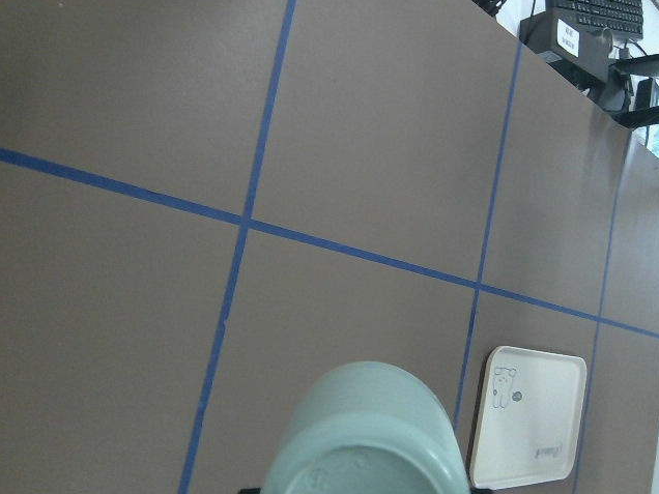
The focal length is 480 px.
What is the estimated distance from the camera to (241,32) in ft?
1.593

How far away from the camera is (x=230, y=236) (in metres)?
0.485

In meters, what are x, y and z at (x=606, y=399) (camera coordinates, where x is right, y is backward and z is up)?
(0.570, -0.985, -0.314)

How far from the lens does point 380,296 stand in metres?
0.608

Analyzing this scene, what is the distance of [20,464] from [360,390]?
37.4 centimetres

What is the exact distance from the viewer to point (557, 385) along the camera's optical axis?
2.824 feet

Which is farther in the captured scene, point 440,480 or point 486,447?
point 486,447

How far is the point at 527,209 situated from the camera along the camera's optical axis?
2.596 feet

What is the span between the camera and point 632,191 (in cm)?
101.7

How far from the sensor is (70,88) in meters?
0.398

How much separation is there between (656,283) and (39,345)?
122.4 centimetres

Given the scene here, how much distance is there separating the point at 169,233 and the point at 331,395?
13.44 inches

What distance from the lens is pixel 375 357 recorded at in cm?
60.5

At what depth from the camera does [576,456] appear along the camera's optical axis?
3.010ft

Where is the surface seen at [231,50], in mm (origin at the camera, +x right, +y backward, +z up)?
(-97, -479, 196)

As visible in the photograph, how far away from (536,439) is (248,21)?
2.587 ft

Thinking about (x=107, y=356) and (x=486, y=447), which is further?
(x=486, y=447)

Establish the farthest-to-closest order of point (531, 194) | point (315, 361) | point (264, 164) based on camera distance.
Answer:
point (531, 194)
point (315, 361)
point (264, 164)

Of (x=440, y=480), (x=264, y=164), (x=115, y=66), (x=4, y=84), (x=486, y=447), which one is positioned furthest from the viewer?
(x=486, y=447)

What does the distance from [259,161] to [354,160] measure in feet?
0.419

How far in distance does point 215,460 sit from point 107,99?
357 mm

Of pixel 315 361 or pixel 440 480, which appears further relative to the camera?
pixel 315 361

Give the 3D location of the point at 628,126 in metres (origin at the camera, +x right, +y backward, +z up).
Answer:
(0.636, -1.019, 0.256)
